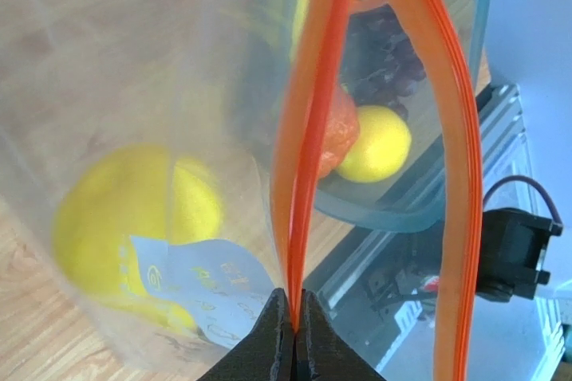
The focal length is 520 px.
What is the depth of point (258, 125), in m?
0.414
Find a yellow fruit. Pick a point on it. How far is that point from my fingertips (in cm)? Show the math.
Where the fingertips would meet: at (295, 302), depth ≈ 14.9 cm
Yellow fruit: at (376, 156), depth ≈ 44.5 cm
Ahead = object depth - fingertip depth = 44.5 - 14.9 = 29.6 cm
Right of the fingertips ≈ 6.9 cm
Down from the fingertips ≈ -8.7 cm
Total distance = sqrt(ahead^2 + right^2 + down^2) = sqrt(29.6^2 + 6.9^2 + (-8.7)^2) = 31.6 cm
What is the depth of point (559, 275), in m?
0.464
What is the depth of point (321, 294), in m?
0.499
